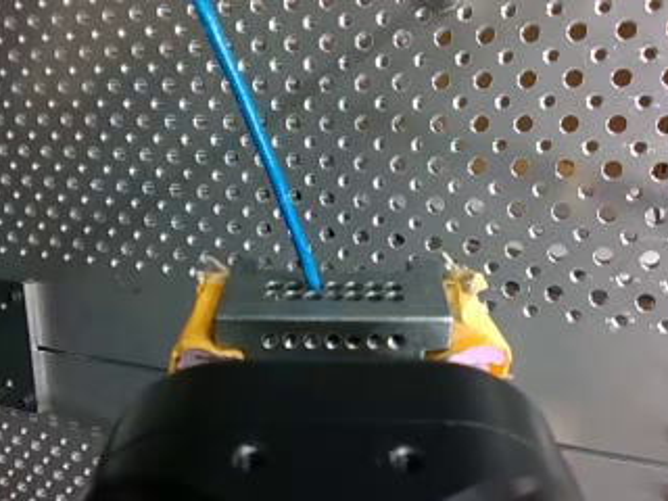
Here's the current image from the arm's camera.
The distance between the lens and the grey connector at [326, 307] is one hundred eleven millimetres.
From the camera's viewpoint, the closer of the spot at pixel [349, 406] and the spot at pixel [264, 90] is the spot at pixel [349, 406].
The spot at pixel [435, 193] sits three hundred thirty-two millimetres from the camera.
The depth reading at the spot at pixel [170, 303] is four hundred four millimetres.
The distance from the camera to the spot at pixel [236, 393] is eighty-three millimetres.
